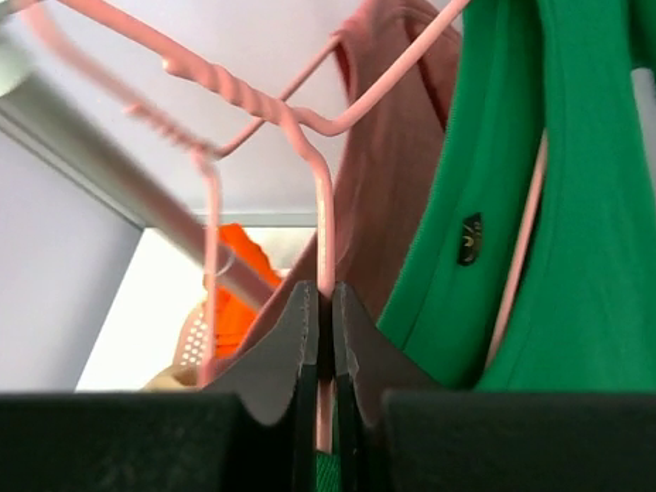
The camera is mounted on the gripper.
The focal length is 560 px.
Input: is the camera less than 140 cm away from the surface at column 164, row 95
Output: yep
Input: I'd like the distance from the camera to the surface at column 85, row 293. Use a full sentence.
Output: The surface at column 85, row 293 lies at roughly 93.7 cm from the camera.
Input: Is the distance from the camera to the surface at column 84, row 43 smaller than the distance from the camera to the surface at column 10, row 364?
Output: yep
